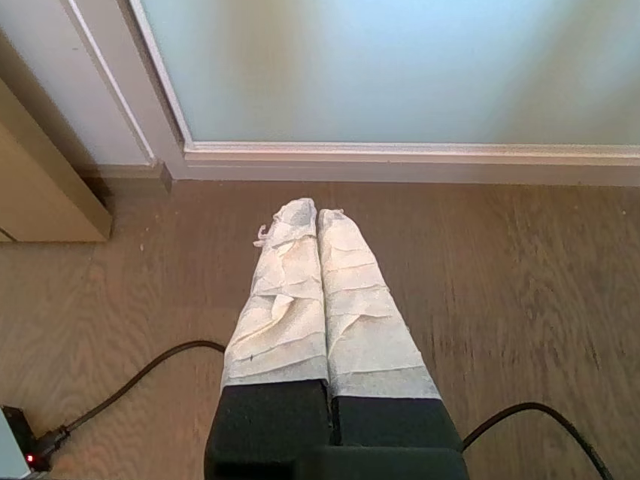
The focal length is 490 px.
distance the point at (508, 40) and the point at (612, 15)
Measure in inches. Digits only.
4.1
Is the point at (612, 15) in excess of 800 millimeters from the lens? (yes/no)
no
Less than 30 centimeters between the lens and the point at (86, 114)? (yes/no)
no
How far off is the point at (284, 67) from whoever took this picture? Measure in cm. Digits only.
62.1
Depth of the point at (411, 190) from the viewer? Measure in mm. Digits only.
839
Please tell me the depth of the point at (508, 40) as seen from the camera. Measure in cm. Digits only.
59.4
